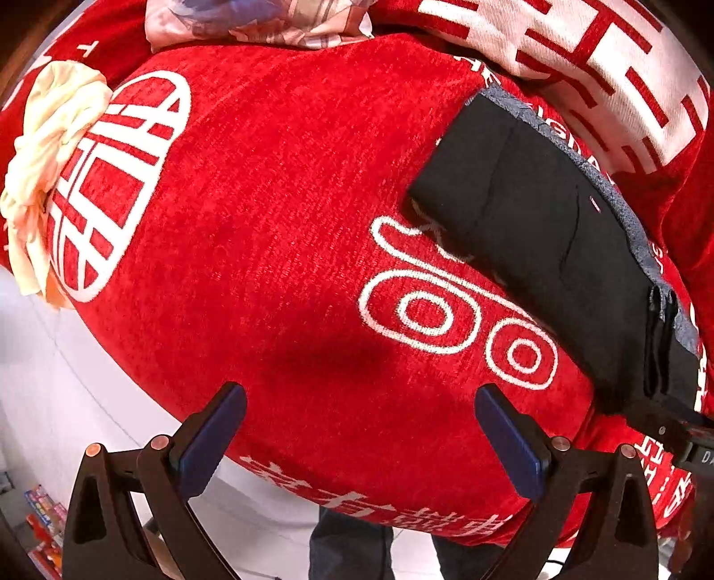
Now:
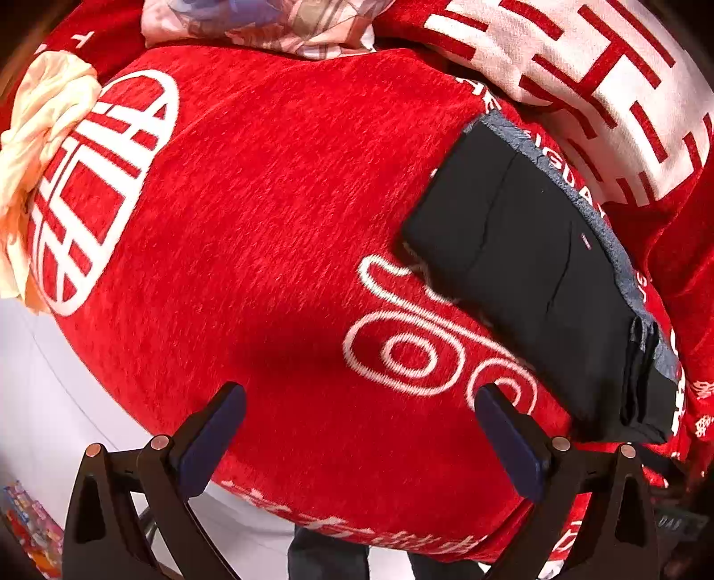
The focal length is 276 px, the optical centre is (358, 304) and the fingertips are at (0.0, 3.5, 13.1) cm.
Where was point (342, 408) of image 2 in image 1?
[359, 369]
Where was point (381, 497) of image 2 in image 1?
[402, 469]
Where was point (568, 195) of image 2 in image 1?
[573, 159]
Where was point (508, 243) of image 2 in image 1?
[515, 203]
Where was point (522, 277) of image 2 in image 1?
[532, 236]
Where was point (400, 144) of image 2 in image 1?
[403, 118]
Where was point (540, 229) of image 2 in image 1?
[546, 191]
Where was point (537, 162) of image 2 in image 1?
[539, 128]
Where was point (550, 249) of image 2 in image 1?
[558, 210]
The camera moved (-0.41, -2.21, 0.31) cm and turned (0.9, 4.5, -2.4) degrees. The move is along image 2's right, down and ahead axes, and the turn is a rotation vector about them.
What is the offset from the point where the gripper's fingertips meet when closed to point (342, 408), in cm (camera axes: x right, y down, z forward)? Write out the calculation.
Match in image 1: (359, 369)
Lens distortion: too large to triangulate
Depth ≈ 16.4 cm
Right of the camera ≈ -1.0 cm
Down from the camera ≈ 6.5 cm
Offset = (right, down, depth) - fingertips = (-1.0, 6.5, 16.4) - (0.0, 3.5, 13.1) = (-1.0, 3.0, 3.3) cm
Would the fingertips close on that exact spot? no
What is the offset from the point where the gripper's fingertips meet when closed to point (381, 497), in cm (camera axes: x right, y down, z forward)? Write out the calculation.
Match in image 1: (402, 469)
Lens distortion: too large to triangulate
Depth ≈ 17.3 cm
Right of the camera ≈ 1.8 cm
Down from the camera ≈ 14.8 cm
Offset = (right, down, depth) - fingertips = (1.8, 14.8, 17.3) - (0.0, 3.5, 13.1) = (1.8, 11.3, 4.2) cm
Would the fingertips close on that exact spot? no
